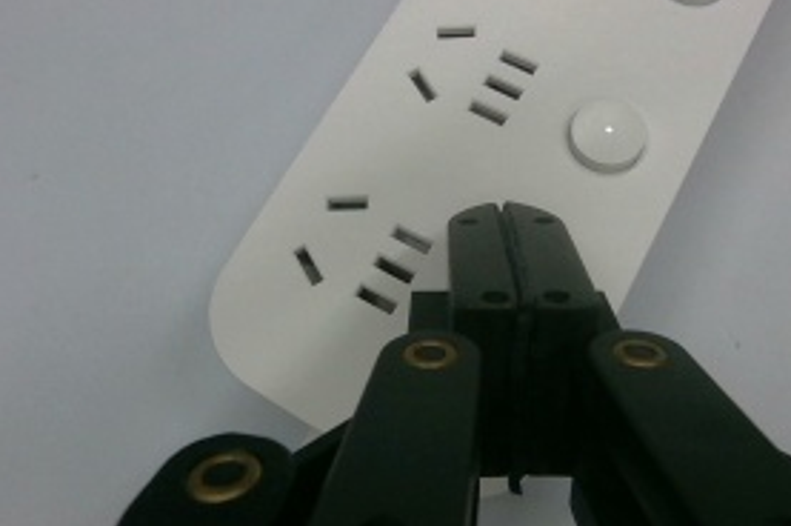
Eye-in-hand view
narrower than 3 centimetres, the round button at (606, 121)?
yes
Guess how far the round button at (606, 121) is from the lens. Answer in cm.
12.3 centimetres
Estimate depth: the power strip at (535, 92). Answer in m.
0.128 metres
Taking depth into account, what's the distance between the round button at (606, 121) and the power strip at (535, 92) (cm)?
1.6 centimetres
